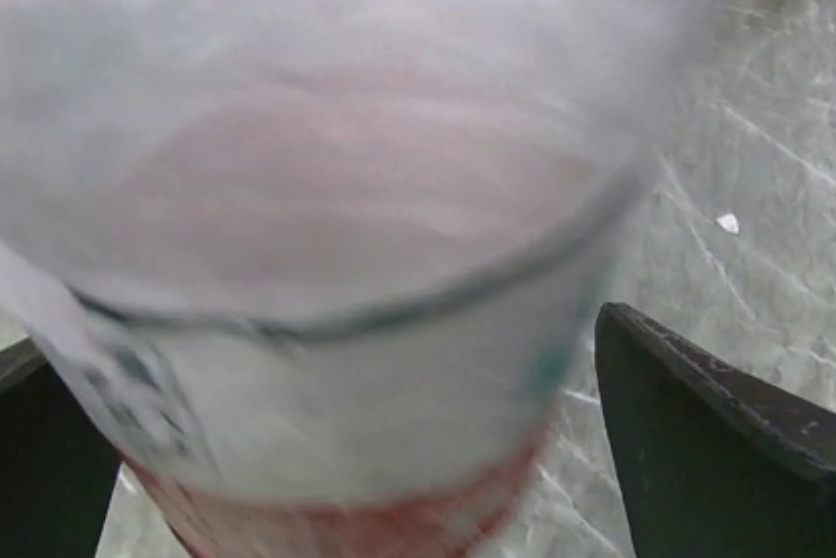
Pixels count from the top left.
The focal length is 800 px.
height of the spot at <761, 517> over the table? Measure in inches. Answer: 7.9
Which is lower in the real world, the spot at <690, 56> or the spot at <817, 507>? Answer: spot at <690, 56>
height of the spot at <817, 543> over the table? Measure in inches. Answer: 8.3
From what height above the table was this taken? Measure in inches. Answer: 11.7
